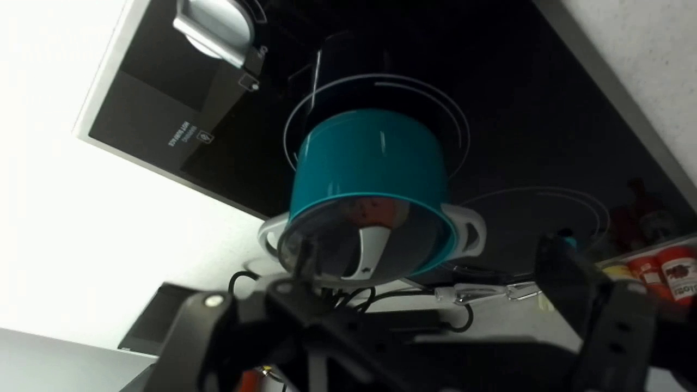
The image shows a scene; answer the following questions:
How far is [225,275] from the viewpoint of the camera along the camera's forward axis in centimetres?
52.7

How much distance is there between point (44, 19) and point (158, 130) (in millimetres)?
93

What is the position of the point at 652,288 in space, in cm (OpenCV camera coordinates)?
(31.9, 9.7, 42.4)

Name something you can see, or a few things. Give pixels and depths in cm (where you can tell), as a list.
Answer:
- grey handle (374, 244): 24.8 cm
- blue pot (370, 153): 24.0 cm
- glass lid (419, 244)

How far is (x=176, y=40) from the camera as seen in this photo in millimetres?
241

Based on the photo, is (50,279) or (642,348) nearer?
(642,348)

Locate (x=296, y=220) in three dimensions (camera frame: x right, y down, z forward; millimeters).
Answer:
(-32, 14, 240)

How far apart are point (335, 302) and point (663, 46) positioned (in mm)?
426

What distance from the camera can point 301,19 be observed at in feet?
0.743

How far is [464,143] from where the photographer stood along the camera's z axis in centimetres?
30.2

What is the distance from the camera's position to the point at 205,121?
294mm

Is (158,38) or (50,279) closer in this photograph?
(158,38)

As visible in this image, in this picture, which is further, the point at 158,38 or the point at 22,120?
the point at 22,120

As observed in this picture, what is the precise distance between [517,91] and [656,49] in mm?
78

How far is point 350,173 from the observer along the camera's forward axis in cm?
23.1

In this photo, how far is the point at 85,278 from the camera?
550mm

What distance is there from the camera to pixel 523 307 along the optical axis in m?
0.515

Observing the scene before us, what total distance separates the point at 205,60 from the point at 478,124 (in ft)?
0.621
